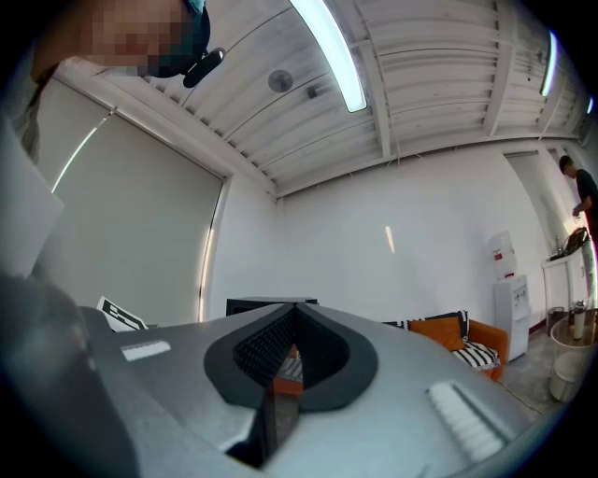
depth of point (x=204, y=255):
1.5 m.
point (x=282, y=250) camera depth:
2.3 m.
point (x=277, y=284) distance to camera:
2.1 m.
